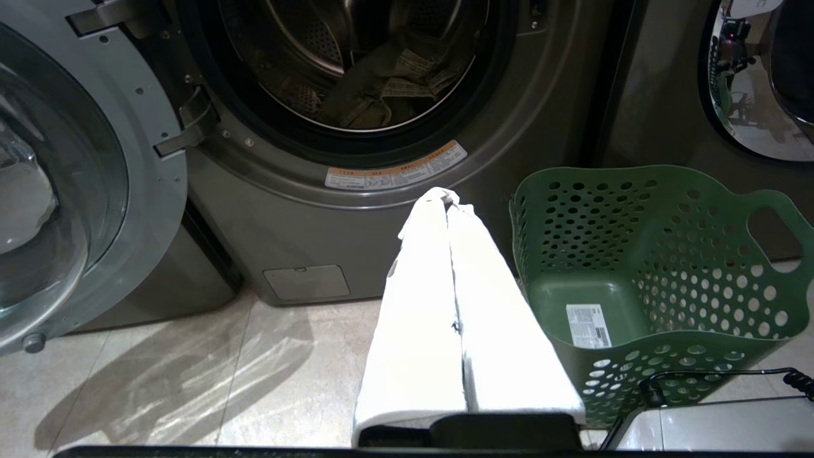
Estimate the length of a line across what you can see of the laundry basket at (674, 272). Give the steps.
Real size ≈ 31.9 cm
Opposite edges: (631, 168), (714, 370)
Size in the image = √((714 − 631)² + (370 − 168)²) = 218 px
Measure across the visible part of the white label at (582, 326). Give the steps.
Real size ≈ 7.0 cm
Opposite edges: (570, 329), (605, 322)
Size in the image = √((605 − 570)² + (329 − 322)²) = 36 px
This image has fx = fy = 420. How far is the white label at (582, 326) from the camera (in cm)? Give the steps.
Distance = focal length × real size / size in the image = 420 × 7.0 / 36 = 81.7 cm
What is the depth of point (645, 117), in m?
0.614
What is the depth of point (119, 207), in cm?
53.7
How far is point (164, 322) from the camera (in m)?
0.940
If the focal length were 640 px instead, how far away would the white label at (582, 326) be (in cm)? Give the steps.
Distance = focal length × real size / size in the image = 640 × 7.0 / 36 = 124.4 cm
